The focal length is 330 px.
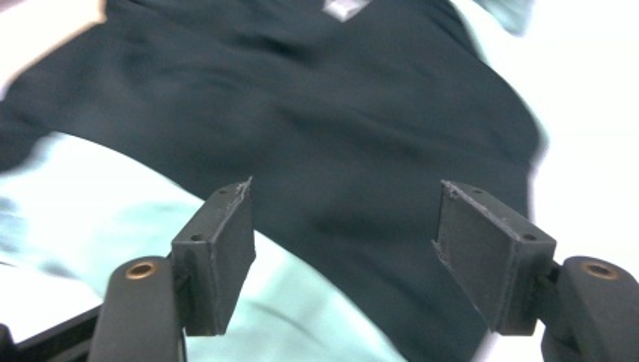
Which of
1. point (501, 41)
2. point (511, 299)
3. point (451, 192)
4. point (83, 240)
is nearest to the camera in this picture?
point (511, 299)

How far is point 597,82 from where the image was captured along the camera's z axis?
251 mm

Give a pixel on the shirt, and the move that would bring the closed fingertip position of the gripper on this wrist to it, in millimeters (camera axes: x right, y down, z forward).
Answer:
(362, 136), offset (17, -35, 87)

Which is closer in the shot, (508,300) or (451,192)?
(508,300)

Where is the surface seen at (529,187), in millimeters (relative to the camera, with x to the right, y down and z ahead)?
(129, 4, 200)

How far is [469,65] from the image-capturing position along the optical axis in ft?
0.801

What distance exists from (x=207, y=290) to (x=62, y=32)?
300mm

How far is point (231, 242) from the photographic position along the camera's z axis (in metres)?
0.081

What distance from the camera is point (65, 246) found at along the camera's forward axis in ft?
0.544

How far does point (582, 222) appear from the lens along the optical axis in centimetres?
19.2

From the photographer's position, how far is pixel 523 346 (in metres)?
0.156

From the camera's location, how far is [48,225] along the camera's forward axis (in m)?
0.171

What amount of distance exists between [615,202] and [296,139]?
201mm

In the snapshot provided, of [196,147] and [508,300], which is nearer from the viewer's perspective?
[508,300]

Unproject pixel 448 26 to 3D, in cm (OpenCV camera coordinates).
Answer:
(10.5, -12.6, 26.5)

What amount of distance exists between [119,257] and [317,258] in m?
0.100

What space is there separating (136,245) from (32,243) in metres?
0.052

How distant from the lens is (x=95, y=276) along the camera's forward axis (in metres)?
0.159
